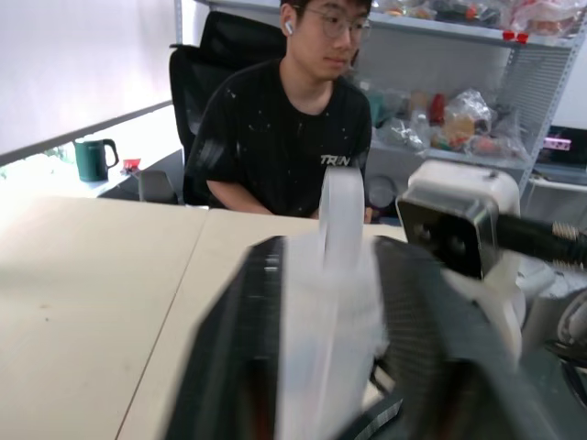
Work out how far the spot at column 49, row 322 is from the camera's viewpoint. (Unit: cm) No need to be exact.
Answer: 36 centimeters
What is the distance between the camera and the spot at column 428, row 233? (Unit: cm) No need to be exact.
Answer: 17 centimeters
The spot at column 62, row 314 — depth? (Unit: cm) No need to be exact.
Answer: 37 centimeters
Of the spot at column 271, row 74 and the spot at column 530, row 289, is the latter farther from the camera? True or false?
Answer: false
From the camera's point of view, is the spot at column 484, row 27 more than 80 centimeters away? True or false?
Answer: true
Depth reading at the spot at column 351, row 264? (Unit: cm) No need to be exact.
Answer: 10 centimeters
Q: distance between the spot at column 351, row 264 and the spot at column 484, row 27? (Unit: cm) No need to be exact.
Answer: 155 centimeters
